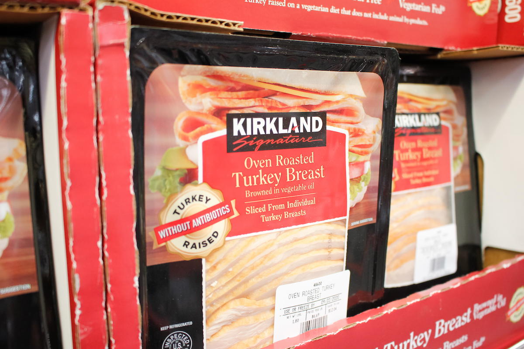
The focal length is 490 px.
Prompt: depth of the package of sliced turkey breast located at (426, 181)
A) 55.3 cm
B) 17.3 cm
C) 30.9 cm
D) 9.7 cm
Response: A

